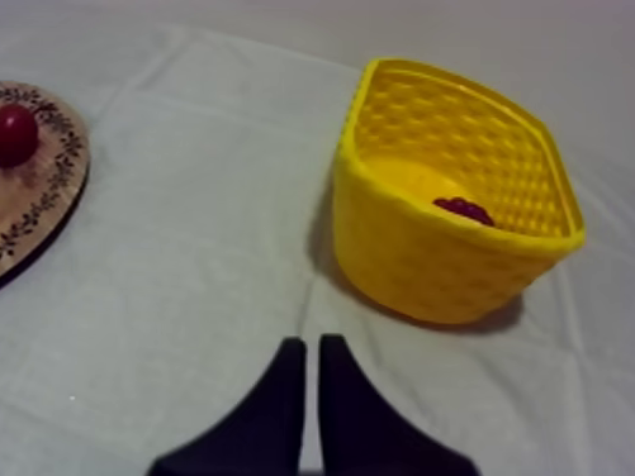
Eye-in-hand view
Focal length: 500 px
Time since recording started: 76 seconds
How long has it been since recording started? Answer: 76 seconds
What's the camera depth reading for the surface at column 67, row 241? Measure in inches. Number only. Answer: 12.7
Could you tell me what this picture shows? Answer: A gripper points over a pale cloth toward a yellow basket with a dark reddish-purple item inside, while a round patterned board with a red object on it sits at the left edge.
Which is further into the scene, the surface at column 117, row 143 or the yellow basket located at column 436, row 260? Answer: surface at column 117, row 143
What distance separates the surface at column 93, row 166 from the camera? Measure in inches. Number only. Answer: 15.0
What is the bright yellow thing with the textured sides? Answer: A yellow basket
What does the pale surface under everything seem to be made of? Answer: It looks like fabric, with soft creases running across it.
